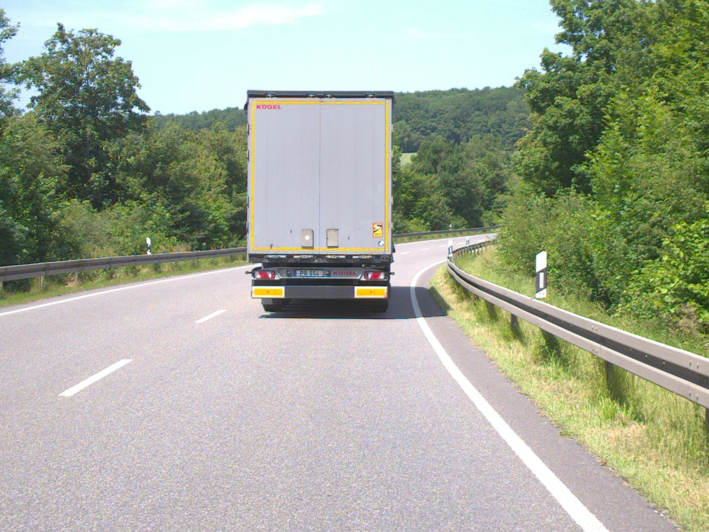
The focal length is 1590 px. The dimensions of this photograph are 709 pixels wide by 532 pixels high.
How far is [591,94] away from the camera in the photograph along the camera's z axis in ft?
189

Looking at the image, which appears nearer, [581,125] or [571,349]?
[571,349]

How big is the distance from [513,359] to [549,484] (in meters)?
9.00

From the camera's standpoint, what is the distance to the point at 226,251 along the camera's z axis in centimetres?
6498

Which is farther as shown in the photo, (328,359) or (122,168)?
(122,168)

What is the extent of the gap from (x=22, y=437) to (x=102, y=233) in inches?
1813

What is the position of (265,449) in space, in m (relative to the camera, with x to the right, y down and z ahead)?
(-0.63, 1.29, 11.30)

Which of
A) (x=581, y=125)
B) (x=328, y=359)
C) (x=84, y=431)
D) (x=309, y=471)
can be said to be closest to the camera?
(x=309, y=471)

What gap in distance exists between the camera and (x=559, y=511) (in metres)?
8.96

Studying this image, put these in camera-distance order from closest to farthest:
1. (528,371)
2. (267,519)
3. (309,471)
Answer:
(267,519) < (309,471) < (528,371)

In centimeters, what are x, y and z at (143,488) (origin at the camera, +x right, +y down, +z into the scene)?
(-126, 132, 948)

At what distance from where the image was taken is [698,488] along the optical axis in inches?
369

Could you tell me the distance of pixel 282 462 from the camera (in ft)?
35.0

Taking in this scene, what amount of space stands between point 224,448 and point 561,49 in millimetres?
49478

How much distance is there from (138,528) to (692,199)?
15.9 metres

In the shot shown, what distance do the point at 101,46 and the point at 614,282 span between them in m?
50.5

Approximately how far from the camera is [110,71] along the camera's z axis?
242 feet

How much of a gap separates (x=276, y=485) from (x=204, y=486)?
1.44 ft

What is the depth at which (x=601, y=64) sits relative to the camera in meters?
62.0

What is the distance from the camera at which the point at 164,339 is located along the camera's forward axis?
73.5 ft

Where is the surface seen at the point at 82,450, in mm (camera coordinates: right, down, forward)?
(-1887, 1275, 11029)

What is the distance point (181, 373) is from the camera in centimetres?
1751
